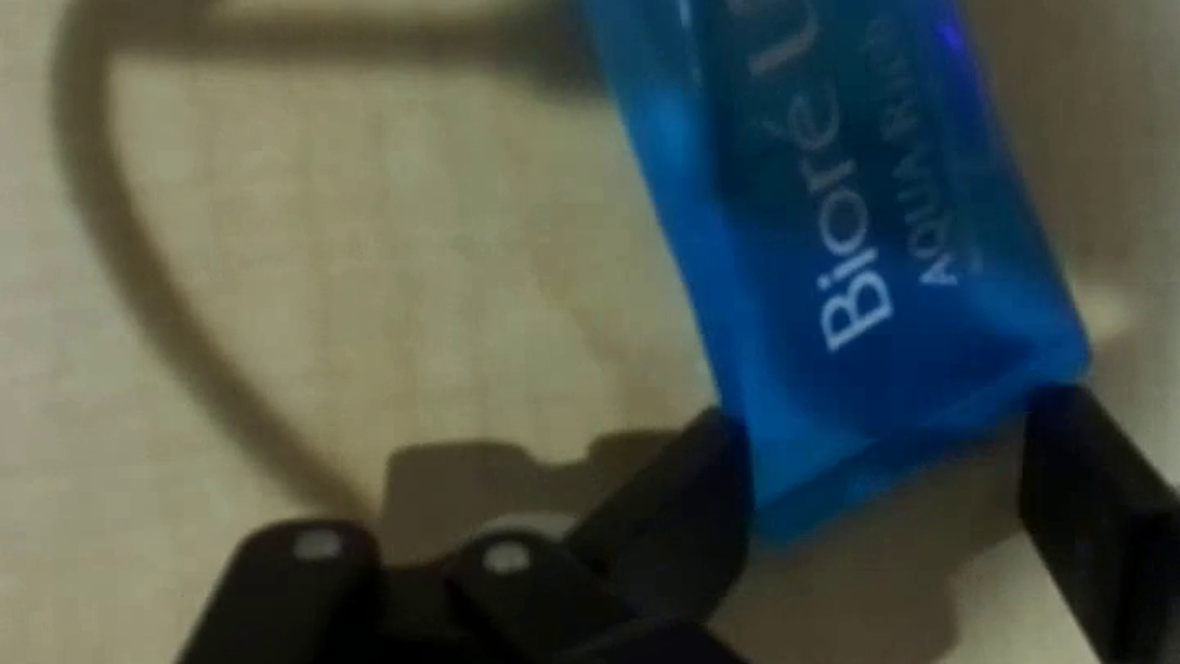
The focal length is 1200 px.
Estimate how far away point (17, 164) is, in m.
0.14
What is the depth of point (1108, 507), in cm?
13.7
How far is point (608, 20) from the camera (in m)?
0.14
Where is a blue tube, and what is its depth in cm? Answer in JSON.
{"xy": [836, 135], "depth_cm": 13.8}
